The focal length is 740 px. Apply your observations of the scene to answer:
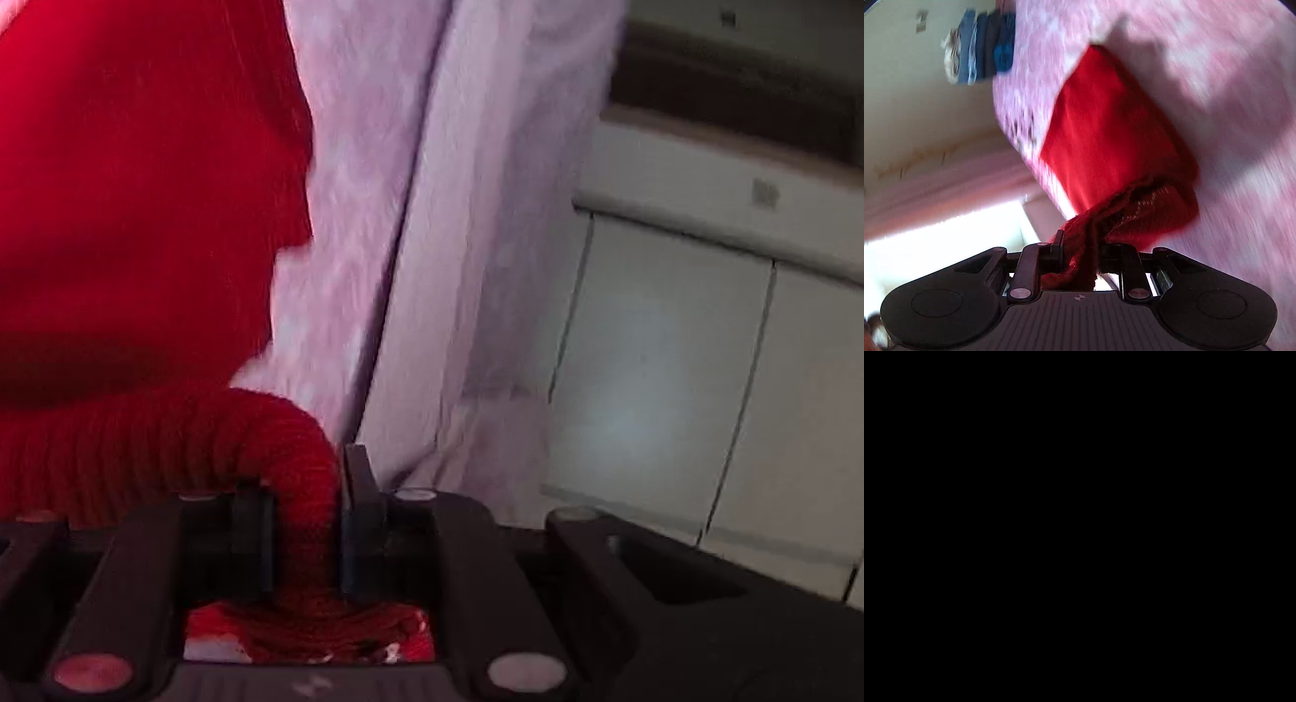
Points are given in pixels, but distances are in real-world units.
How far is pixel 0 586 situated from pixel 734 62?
364.6cm

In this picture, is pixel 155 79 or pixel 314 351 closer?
pixel 155 79

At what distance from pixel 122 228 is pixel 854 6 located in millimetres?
3781

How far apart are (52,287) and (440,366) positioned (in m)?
0.606

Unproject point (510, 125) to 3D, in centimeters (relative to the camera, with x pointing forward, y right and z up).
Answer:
(75.4, 8.6, 23.3)

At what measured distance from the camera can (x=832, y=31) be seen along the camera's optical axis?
294.1 centimetres

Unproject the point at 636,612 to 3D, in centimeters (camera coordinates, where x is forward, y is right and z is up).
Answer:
(7.4, 2.2, -2.8)

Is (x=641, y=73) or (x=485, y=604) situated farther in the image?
(x=641, y=73)

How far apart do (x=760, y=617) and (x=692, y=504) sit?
7.790 ft

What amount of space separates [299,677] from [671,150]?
7.665 ft

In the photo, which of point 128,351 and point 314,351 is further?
point 314,351

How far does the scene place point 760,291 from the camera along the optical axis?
7.174 feet

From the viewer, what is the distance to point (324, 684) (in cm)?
6.2

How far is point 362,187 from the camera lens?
25.24 inches

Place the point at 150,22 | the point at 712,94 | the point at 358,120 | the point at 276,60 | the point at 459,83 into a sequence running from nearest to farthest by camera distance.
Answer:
1. the point at 150,22
2. the point at 276,60
3. the point at 358,120
4. the point at 459,83
5. the point at 712,94

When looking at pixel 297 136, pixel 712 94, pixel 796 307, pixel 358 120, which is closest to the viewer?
pixel 297 136

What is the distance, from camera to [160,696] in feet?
0.189

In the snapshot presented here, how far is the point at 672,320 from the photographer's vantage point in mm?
2238

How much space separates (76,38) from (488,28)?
0.625 meters

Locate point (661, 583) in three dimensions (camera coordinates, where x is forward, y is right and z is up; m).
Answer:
(0.087, 0.029, -0.029)

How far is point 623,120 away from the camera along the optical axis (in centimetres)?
219.2

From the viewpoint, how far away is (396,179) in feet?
2.433

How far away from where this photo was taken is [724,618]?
71 millimetres
